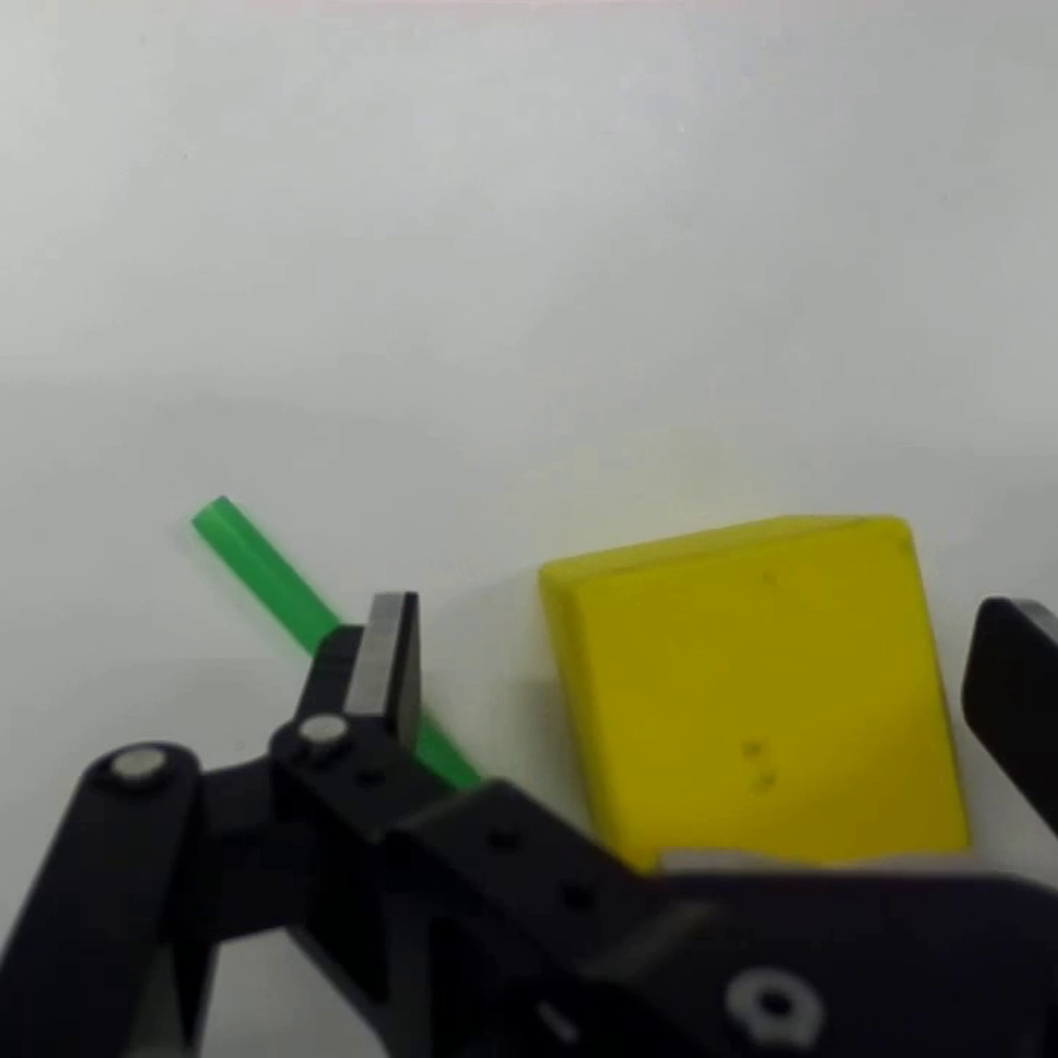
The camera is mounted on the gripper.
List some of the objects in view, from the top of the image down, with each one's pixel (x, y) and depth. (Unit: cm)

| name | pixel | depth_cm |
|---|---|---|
| green plastic straw | [221, 525] | 19.8 |
| yellow cube | [773, 688] | 15.4 |

